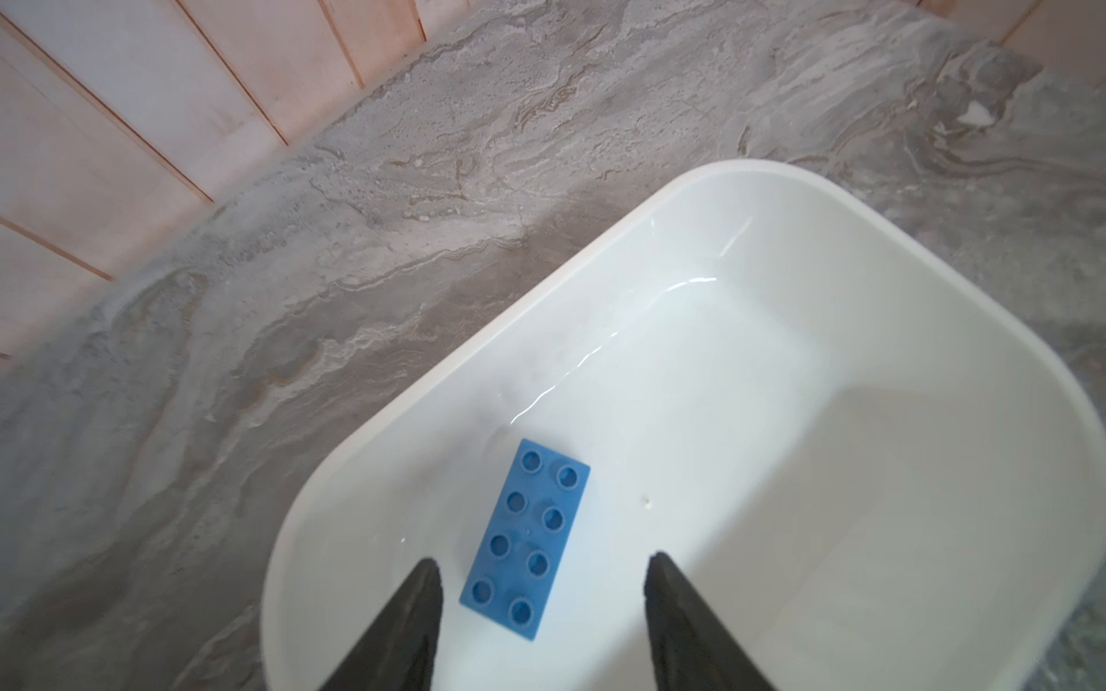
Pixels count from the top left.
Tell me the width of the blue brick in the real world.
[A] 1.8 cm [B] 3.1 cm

B

